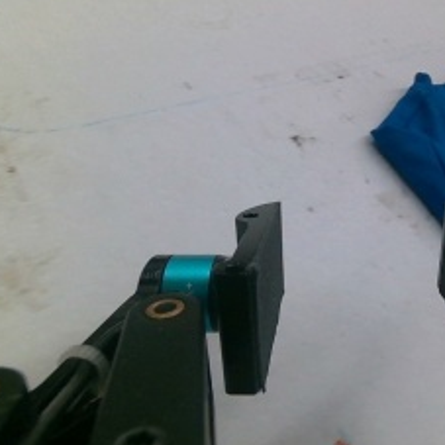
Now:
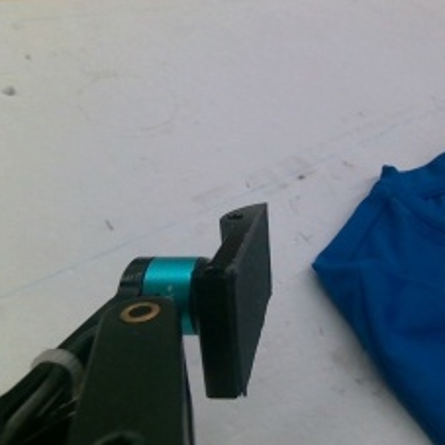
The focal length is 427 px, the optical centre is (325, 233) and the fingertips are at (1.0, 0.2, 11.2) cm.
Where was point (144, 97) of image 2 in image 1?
out of view
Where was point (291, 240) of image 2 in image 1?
[337, 119]
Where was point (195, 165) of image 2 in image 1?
[251, 55]
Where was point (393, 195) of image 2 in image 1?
[427, 95]
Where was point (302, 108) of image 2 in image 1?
[336, 28]
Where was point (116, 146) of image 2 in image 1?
[184, 31]
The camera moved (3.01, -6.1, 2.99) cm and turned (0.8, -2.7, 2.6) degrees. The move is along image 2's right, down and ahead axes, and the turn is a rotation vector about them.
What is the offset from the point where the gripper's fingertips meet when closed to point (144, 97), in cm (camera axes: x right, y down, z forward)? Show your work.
Same point in image 1: out of view, so can't triangulate
Estimated depth: about 23.4 cm
Right of the camera = (x - centre x) * depth / focal length = (144 - 325) * 23.4 / 427 = -9.9 cm
Down from the camera = (y - centre y) * depth / focal length = (97 - 233) * 23.4 / 427 = -7.5 cm
From the fingertips = (right, down, depth) - fingertips = (-9.9, -7.5, 23.4) - (1.0, 0.2, 11.2) = (-10.9, -7.7, 12.2) cm
If I closed now, would that point be between the fingertips? no
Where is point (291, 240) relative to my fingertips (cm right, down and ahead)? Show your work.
Same point in image 1: (337, 119)
Lens distortion: small
Without the rotation = (337, 119) rotated by (-0.8, 2.7, -2.6) degrees = (352, 124)
Shift in y = 124 - 240 = -116 px
Pixels from centre = 124 - 233 = -109 px
Depth = (focal length * move down - pixels from centre * move ahead) / shift = (427 * (-6.1) - (-109) * 2.99) / (-116) = (-2604.7 - (-325.91)) / (-116) = -2278.79 / (-116) = 19.6 cm
Right of the camera = (x - centre x) * depth / focal length = (291 - 325) * 19.6 / 427 = -1.6 cm
Down from the camera = (y - centre y) * depth / focal length = (240 - 233) * 19.6 / 427 = 0.3 cm
From the fingertips = (right, down, depth) - fingertips = (-1.6, 0.3, 19.6) - (1.0, 0.2, 11.2) = (-2.6, 0.1, 8.4) cm
If I closed now, would that point be between the fingertips? no
